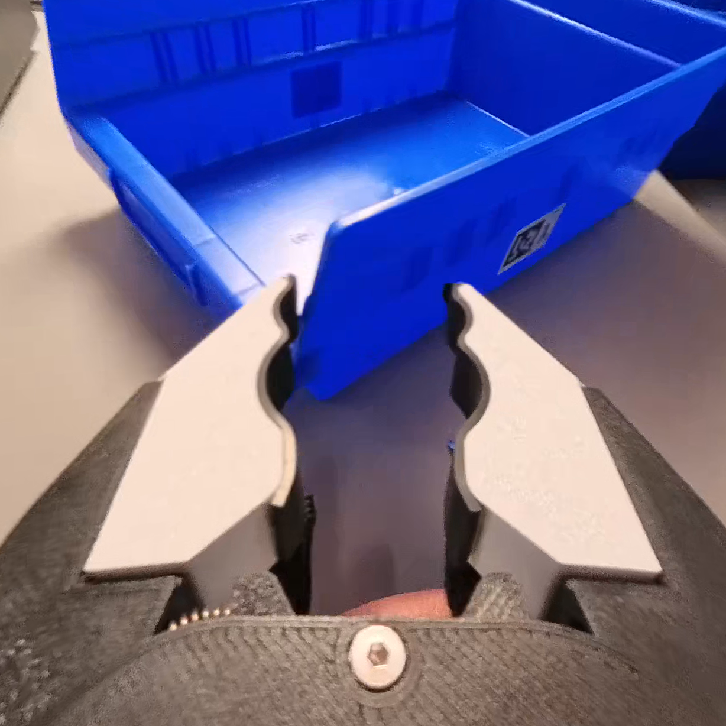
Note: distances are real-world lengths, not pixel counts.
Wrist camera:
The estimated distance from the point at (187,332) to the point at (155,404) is 14.2cm.
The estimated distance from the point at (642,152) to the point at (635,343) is 9.5cm.
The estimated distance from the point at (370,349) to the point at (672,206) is 26.3cm.
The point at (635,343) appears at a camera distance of 23.6cm.
